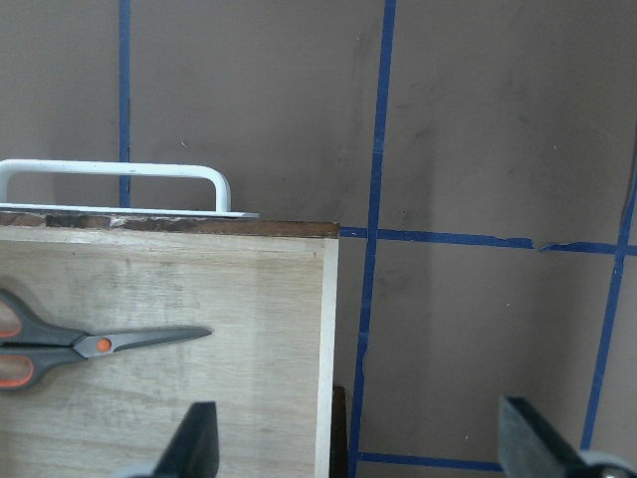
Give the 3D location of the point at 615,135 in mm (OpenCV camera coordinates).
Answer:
(267, -95, 416)

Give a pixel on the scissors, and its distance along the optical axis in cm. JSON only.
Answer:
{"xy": [90, 344], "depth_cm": 34.3}

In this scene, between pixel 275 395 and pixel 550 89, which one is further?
pixel 550 89

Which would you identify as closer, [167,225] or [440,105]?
[167,225]

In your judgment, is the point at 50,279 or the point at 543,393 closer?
the point at 50,279

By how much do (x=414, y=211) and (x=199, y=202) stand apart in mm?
205

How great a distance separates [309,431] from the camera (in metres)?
0.347

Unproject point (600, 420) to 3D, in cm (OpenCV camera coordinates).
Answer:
(28.1, 18.0, 46.1)

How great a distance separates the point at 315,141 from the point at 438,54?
0.134m

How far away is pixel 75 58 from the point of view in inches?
16.80

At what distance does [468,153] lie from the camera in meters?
0.425

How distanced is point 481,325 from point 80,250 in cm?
36.0

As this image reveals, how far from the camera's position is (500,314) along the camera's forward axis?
448 millimetres

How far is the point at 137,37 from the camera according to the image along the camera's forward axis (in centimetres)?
42.1

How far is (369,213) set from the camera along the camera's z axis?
438 mm

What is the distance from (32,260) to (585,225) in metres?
0.473

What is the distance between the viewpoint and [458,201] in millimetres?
432

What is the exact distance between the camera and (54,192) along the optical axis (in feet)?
1.470
